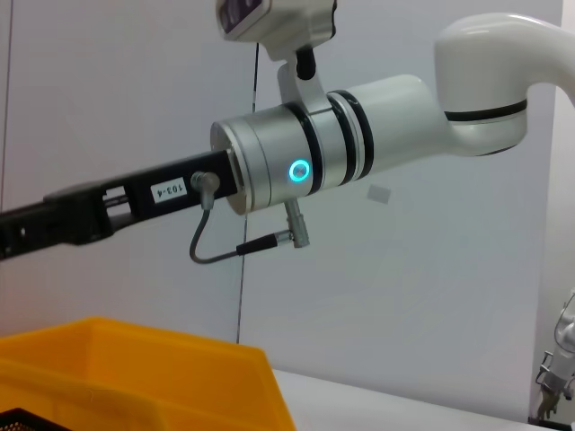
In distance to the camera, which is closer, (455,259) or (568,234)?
(455,259)

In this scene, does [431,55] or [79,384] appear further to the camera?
[431,55]

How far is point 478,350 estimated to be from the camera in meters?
0.693

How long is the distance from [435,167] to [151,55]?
1.234 ft

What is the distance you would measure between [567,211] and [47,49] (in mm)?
1924

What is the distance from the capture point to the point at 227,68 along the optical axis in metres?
0.751

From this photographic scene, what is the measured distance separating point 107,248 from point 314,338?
34.0 cm

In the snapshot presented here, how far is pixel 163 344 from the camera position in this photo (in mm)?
486

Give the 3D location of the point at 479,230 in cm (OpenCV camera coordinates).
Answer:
(24.9, 1.6, 69.1)

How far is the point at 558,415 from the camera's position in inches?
77.04

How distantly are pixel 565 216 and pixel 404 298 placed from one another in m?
1.509

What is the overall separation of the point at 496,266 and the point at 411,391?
197 millimetres

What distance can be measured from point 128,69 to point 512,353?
558 millimetres

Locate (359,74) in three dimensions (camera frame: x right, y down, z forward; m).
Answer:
(0.108, -0.196, 0.752)

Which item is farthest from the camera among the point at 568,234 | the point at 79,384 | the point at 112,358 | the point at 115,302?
the point at 568,234

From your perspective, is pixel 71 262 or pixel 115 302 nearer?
pixel 71 262

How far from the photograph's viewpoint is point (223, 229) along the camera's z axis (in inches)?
30.33

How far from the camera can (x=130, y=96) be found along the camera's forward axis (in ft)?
1.925

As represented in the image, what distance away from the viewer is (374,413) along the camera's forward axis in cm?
65.3

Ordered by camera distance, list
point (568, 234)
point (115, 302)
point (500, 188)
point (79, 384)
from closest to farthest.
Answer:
1. point (79, 384)
2. point (115, 302)
3. point (500, 188)
4. point (568, 234)

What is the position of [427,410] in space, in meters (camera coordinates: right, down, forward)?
(0.178, 0.235, 0.672)

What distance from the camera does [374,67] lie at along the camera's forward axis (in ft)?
2.440

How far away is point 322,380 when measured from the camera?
0.766m
